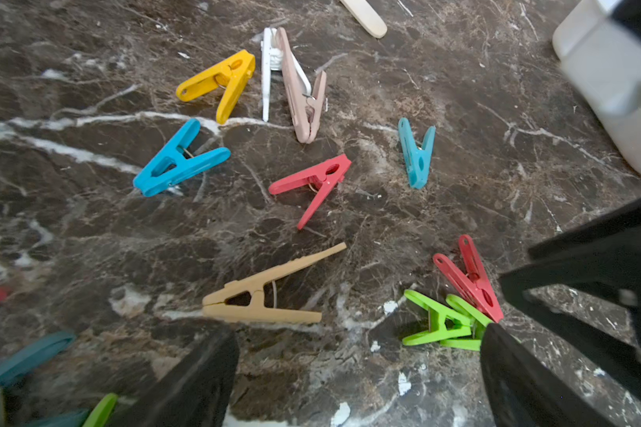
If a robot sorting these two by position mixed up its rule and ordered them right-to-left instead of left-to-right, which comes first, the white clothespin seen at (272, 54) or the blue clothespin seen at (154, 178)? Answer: The white clothespin.
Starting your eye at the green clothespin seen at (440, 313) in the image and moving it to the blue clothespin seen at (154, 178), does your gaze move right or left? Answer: Left.
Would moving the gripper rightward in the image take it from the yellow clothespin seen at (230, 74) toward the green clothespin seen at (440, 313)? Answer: Yes.
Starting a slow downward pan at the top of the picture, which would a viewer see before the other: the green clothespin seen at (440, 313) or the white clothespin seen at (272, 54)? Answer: The white clothespin.
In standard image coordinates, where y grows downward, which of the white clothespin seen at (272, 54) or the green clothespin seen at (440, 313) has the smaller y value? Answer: The white clothespin.
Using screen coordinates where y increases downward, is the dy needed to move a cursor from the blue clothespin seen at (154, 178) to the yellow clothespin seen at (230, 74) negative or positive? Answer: Negative.
